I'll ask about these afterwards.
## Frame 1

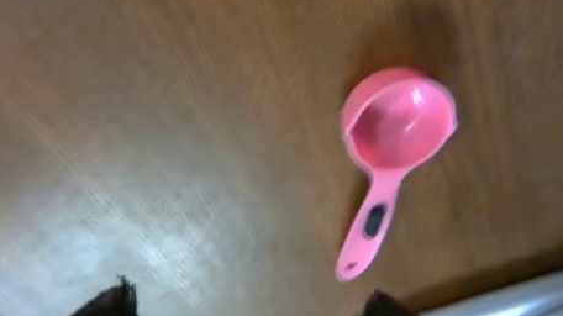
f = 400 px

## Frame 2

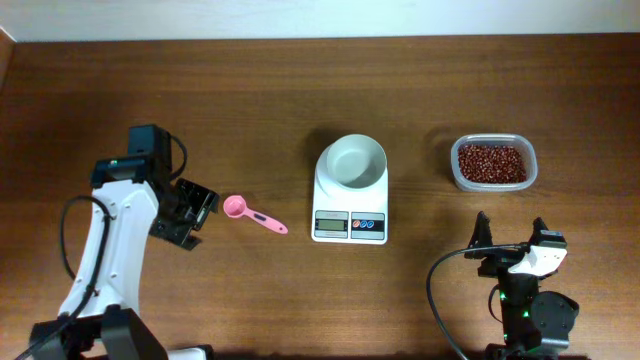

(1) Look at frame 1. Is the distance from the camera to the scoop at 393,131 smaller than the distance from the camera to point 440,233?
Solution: yep
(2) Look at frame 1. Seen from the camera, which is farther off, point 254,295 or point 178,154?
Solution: point 254,295
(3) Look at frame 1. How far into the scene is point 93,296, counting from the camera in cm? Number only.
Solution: 23.5
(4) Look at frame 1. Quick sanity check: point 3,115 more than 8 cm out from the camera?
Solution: yep
